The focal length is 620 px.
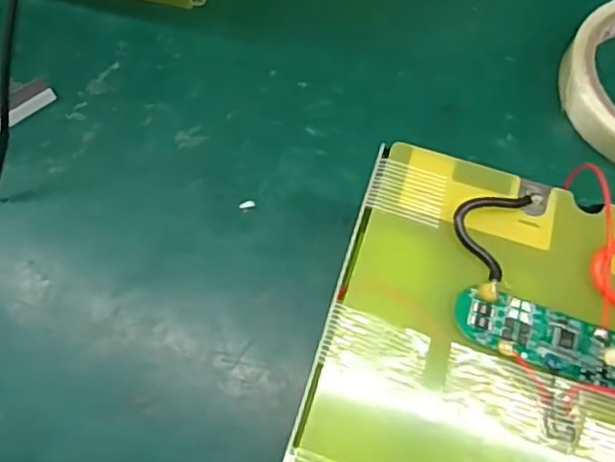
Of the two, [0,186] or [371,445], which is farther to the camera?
[0,186]

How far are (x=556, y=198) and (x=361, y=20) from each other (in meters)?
0.16

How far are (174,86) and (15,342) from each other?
0.14 metres

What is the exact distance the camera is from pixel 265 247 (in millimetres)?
293

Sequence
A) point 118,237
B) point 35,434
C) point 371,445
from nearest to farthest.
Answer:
point 371,445 → point 35,434 → point 118,237

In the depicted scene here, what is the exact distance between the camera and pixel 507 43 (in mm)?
322

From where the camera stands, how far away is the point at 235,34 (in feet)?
1.09

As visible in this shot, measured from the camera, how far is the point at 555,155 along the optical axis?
1.005ft

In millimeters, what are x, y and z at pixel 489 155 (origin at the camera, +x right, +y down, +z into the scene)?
(87, -39, 307)

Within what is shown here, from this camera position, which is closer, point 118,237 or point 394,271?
point 394,271

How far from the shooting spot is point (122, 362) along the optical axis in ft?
0.91

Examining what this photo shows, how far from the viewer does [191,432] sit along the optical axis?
26.7 cm

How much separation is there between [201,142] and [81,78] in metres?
0.08

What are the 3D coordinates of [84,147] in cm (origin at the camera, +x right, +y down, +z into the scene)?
(-11.5, -4.4, 30.8)

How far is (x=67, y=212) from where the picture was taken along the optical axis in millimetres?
299

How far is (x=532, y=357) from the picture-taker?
7.97 inches

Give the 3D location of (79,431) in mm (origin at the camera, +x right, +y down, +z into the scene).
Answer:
(-95, 80, 267)

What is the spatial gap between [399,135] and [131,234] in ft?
0.46

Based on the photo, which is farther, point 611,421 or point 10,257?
point 10,257

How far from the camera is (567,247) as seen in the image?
21.5cm

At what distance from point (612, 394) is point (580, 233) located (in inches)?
1.93

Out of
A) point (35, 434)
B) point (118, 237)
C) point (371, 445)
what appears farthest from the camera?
point (118, 237)

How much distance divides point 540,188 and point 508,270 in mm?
33
